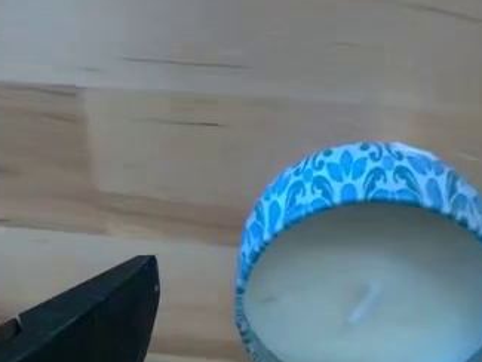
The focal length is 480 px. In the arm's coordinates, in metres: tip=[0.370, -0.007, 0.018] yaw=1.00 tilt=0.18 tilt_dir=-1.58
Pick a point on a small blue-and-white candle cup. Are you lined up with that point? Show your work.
Small blue-and-white candle cup: at (375, 285)
Spot straight below the gripper: (344, 271)
Offset right in the picture ≈ 0.008 m
Offset up in the picture ≈ -0.003 m
Picture right, in the arm's axes = (cos(yaw), sin(yaw)) = (cos(1.00), sin(1.00)) = (0.540, 0.841)
Picture up, in the arm's axes = (-sin(yaw), cos(yaw)) = (-0.841, 0.540)
Move = offset right × picture right + offset up × picture up = 0.008 × (0.540, 0.841) + (-0.003) × (-0.841, 0.540) = (0.007, 0.005) m
New position = tip + move = (0.370, -0.007) + (0.007, 0.005) = (0.377, -0.002) m
Distance to move = √(0.007² + 0.005²) = 0.009 m
Lined up (within 0.02 m)? 0.009 < 0.02, so yes
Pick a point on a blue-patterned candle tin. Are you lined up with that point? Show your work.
Blue-patterned candle tin: at (372, 172)
Spot straight below the gripper: (344, 271)
Offset right in the picture ≈ 0.005 m
Offset up in the picture ≈ 0.025 m
Picture right, in the arm's axes = (cos(yaw), sin(yaw)) = (cos(1.00), sin(1.00)) = (0.540, 0.841)
Picture up, in the arm's axes = (-sin(yaw), cos(yaw)) = (-0.841, 0.540)
Move = offset right × picture right + offset up × picture up = 0.005 × (0.540, 0.841) + 0.025 × (-0.841, 0.540) = (-0.018, 0.018) m
New position = tip + move = (0.370, -0.007) + (-0.018, 0.018) = (0.352, 0.011) m
Distance to move = √((-0.018)² + 0.018²) = 0.025 m
Lined up (within 0.02 m)? 0.025 ≥ 0.02, so no
